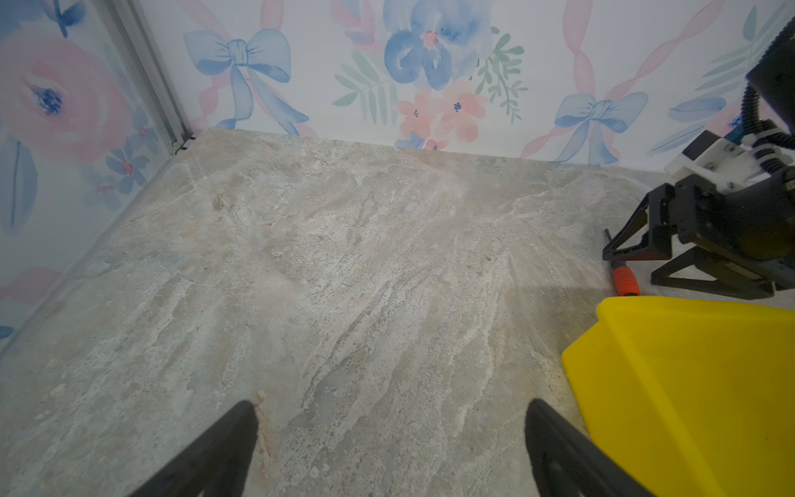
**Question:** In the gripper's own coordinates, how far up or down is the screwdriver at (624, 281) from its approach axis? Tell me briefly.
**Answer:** It's 0.076 m down.

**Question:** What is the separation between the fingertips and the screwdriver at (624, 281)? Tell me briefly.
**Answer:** approx 0.338 m

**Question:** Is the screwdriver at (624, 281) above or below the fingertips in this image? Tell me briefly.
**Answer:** In the image, the screwdriver at (624, 281) is above the fingertips.

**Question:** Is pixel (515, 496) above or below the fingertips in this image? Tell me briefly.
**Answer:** Pixel (515, 496) appears below the fingertips in the image.

